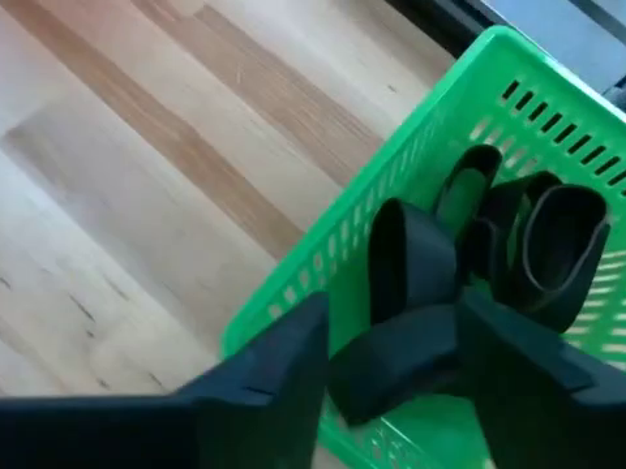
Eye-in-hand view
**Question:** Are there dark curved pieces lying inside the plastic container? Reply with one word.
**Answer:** Yes

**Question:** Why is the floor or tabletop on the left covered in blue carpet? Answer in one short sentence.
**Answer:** It isn't blue carpet; it's a light wood-look surface.

**Question:** How far is the green basket near <611, 189> from my fingertips (inches)? Round it.
**Answer:** Right now, the green basket near <611, 189> is 5 inches from the gripper tips.

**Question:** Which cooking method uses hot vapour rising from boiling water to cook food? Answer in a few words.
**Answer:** Steaming

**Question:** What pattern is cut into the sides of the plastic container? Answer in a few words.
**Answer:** Rows of narrow slots

